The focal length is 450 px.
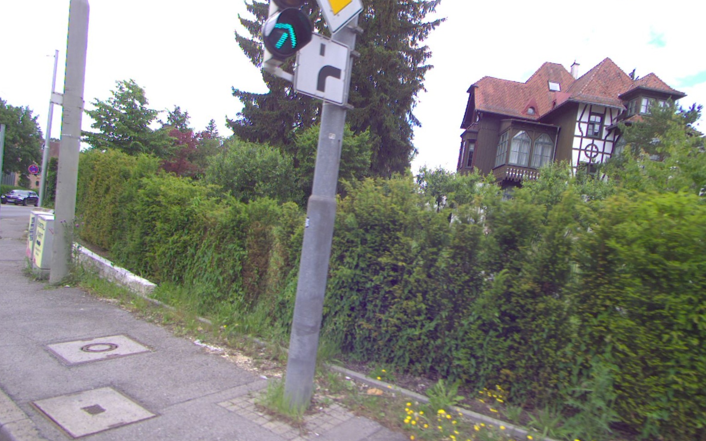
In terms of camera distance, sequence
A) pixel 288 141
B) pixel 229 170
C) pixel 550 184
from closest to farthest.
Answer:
pixel 550 184 < pixel 229 170 < pixel 288 141

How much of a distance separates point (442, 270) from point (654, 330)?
1.85m

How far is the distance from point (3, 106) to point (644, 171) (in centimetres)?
6930

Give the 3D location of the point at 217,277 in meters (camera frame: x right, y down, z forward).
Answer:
(-1.96, 0.80, 6.66)

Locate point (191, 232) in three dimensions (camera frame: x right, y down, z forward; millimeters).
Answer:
(-2638, 205, 7585)

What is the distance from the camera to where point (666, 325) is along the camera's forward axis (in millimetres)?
3211

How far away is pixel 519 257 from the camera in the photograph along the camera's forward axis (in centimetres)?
404

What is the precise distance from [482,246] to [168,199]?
5.83 meters

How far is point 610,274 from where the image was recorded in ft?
11.6

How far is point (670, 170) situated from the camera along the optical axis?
827cm

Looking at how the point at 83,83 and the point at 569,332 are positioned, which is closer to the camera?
the point at 569,332

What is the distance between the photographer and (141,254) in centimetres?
859

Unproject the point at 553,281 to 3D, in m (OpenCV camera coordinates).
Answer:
(1.73, 0.50, 3.72)

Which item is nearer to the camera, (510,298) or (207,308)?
(510,298)

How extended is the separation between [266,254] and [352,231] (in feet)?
6.13

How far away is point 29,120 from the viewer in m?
57.3

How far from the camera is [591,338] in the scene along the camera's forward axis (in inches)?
136

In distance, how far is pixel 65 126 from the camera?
7.75 metres

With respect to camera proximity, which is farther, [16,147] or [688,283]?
[16,147]

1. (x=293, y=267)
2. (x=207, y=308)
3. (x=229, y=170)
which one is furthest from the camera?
(x=229, y=170)

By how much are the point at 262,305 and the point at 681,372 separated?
4661mm

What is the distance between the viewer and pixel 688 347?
310 centimetres

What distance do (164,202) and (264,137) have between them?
70.7 ft
